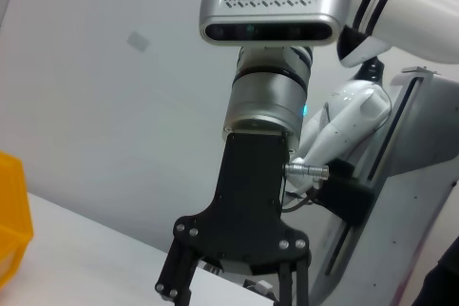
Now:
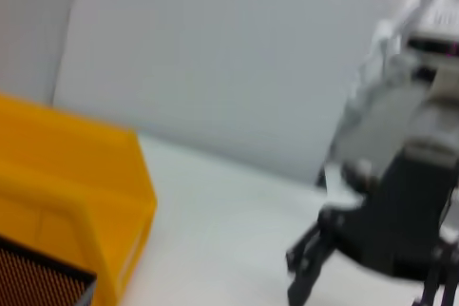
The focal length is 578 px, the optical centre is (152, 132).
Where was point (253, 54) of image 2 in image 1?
[167, 85]
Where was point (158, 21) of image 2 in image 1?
[79, 45]
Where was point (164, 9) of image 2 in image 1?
[87, 34]
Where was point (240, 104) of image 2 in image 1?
[152, 131]
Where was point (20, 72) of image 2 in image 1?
out of view
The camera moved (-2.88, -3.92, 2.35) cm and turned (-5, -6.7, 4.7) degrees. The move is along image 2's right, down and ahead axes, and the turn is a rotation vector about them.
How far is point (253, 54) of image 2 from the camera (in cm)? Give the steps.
Match in image 1: (167, 85)
Lens distortion: small
Corrected for the turn = (167, 85) rotated by (5, 6.7, -4.7) degrees = (230, 29)
Parallax in y = 29 - 54 = -25 px
Pixels from centre = 29 - 132 = -103 px
Depth = (focal length * move down - pixels from centre * move ahead) / parallax = (578 * (-3.92) - (-103) * 2.35) / (-25) = (-2265.76 - (-242.05)) / (-25) = -2023.71 / (-25) = 80.9 cm
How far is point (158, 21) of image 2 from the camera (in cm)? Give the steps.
Match in image 1: (79, 45)
Lens distortion: small
Corrected for the turn = (79, 45) rotated by (5, 6.7, -4.7) degrees = (137, -3)
Parallax in y = -3 - 21 = -24 px
Pixels from centre = -3 - 132 = -135 px
Depth = (focal length * move down - pixels from centre * move ahead) / parallax = (578 * (-3.92) - (-135) * 2.35) / (-24) = (-2265.76 - (-317.25)) / (-24) = -1948.51 / (-24) = 81.2 cm
